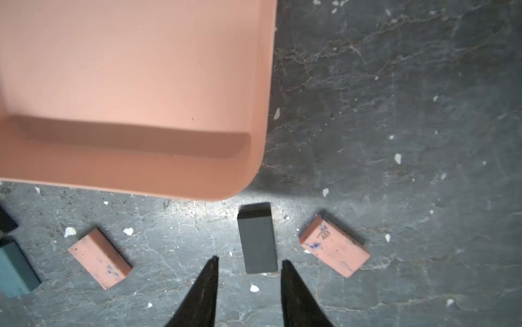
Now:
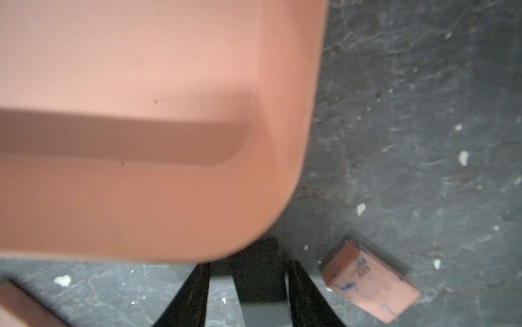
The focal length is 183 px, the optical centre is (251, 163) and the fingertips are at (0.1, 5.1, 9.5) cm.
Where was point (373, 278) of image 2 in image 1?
[333, 240]
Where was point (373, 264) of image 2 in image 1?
[332, 230]
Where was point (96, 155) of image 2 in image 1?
[155, 150]
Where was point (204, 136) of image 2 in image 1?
[221, 140]
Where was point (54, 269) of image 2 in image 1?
[124, 223]
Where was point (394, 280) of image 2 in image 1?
[348, 243]
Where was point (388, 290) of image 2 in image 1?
[345, 251]
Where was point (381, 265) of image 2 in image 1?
[338, 231]
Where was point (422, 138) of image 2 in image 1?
[365, 144]
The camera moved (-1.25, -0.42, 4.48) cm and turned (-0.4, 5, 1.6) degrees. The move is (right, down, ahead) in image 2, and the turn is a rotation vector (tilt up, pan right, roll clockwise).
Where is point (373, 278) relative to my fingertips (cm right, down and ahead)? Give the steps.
Match in image 1: (333, 240)
Lens distortion: small
Without the rotation = (333, 240) rotated by (0.4, -5, -1.6) degrees = (316, 234)
Disparity in x = 316 − 373 = -57 px
Pixels from centre = 316 − 251 = 65 px
Depth = (focal length × move right − pixels from centre × move ahead) / disparity = (183 × (-1.25) − 65 × 4.48) / (-57) = (-228.75 − 291.2) / (-57) = -519.95 / (-57) = 9.1 cm
Right of the camera ≈ 6.1 cm
Down from the camera ≈ 5.3 cm
From the fingertips = (right, down, depth) − fingertips = (6.1, 5.3, 9.1) − (0.1, 5.1, 9.5) = (6.0, 0.2, -0.4) cm
Would the fingertips close on that exact spot? no
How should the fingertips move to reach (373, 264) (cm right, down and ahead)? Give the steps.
Match in image 1: (332, 230)
Lens distortion: small
Without the rotation = (332, 230) rotated by (0.4, -5, -1.6) degrees = (315, 224)
Disparity in x = 315 − 373 = -58 px
Pixels from centre = 315 − 251 = 64 px
Depth = (focal length × move right − pixels from centre × move ahead) / disparity = (183 × (-1.25) − 64 × 4.48) / (-58) = (-228.75 − 286.72) / (-58) = -515.47 / (-58) = 8.9 cm
Right of the camera ≈ 5.9 cm
Down from the camera ≈ 4.6 cm
From the fingertips = (right, down, depth) − fingertips = (5.9, 4.6, 8.9) − (0.1, 5.1, 9.5) = (5.8, -0.5, -0.6) cm
Would the fingertips close on that exact spot? no
